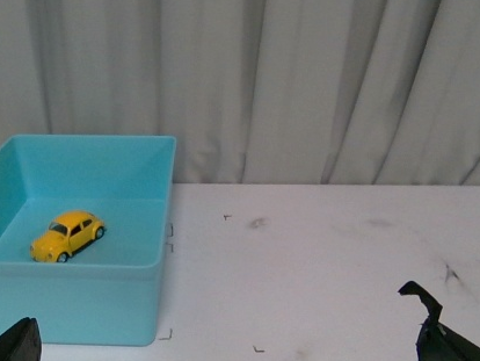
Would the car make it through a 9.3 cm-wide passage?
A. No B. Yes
B. Yes
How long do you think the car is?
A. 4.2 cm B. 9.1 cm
B. 9.1 cm
